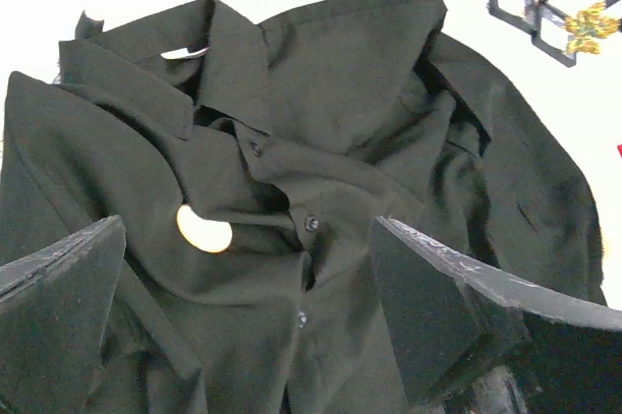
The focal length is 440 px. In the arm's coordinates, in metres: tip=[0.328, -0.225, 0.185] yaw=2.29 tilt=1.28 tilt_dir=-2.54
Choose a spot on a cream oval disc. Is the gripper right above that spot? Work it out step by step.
Cream oval disc: pixel (205, 233)
Where the gripper would land: (173, 280)
Offset right in the image ≈ 0.024 m
Offset up in the image ≈ 0.037 m
Image right, in the arm's axes = (cos(yaw), sin(yaw)) = (cos(2.29), sin(2.29)) = (-0.659, 0.752)
Image up, in the arm's axes = (-sin(yaw), cos(yaw)) = (-0.752, -0.659)
Move = offset right × image right + offset up × image up = 0.024 × (-0.659, 0.752) + 0.037 × (-0.752, -0.659) = (-0.044, -0.006) m
Target = tip + move = (0.328, -0.225) + (-0.044, -0.006) = (0.284, -0.231) m
Length of the move = √((-0.044)² + (-0.006)²) = 0.044 m
Lined up (within 0.02 m)? 0.044 ≥ 0.02, so no
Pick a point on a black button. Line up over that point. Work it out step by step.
Black button: pixel (313, 225)
Where the gripper would land: (173, 280)
Offset right in the image ≈ 0.100 m
Offset up in the image ≈ 0.046 m
Image right, in the arm's axes = (cos(yaw), sin(yaw)) = (cos(2.29), sin(2.29)) = (-0.659, 0.752)
Image up, in the arm's axes = (-sin(yaw), cos(yaw)) = (-0.752, -0.659)
Move = offset right × image right + offset up × image up = 0.100 × (-0.659, 0.752) + 0.046 × (-0.752, -0.659) = (-0.100, 0.045) m
Target = tip + move = (0.328, -0.225) + (-0.100, 0.045) = (0.228, -0.180) m
Length of the move = √((-0.100)² + 0.045²) = 0.110 m
Lined up before the move (within 0.02 m)? 0.110 ≥ 0.02, so no
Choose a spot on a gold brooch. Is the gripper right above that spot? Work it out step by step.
Gold brooch: pixel (588, 26)
Where the gripper would land: (173, 280)
Offset right in the image ≈ 0.325 m
Offset up in the image ≈ 0.218 m
Image right, in the arm's axes = (cos(yaw), sin(yaw)) = (cos(2.29), sin(2.29)) = (-0.659, 0.752)
Image up, in the arm's axes = (-sin(yaw), cos(yaw)) = (-0.752, -0.659)
Move = offset right × image right + offset up × image up = 0.325 × (-0.659, 0.752) + 0.218 × (-0.752, -0.659) = (-0.378, 0.101) m
Target = tip + move = (0.328, -0.225) + (-0.378, 0.101) = (-0.050, -0.124) m
Length of the move = √((-0.378)² + 0.101²) = 0.391 m
Lined up (within 0.02 m)? 0.391 ≥ 0.02, so no
